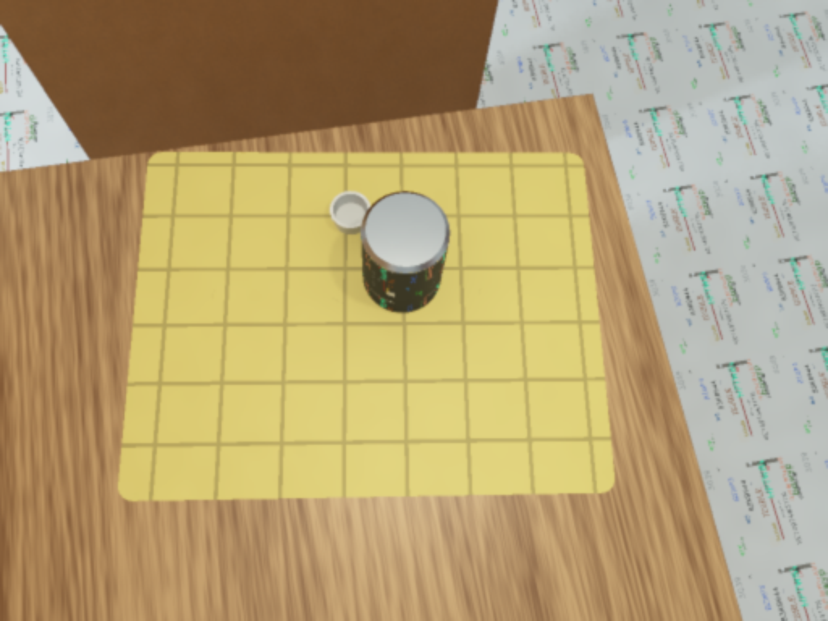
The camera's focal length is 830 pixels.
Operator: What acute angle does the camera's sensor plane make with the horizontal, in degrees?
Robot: 19°
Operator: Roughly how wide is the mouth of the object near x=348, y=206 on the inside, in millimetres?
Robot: 33 millimetres
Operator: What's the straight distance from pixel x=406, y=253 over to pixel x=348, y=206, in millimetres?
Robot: 149 millimetres
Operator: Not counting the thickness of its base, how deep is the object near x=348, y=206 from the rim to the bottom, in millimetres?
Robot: 16 millimetres
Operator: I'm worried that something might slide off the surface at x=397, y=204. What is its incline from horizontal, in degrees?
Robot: 1°
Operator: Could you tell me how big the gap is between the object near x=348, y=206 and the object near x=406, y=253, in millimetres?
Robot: 21 millimetres
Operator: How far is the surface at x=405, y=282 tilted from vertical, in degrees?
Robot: 0°
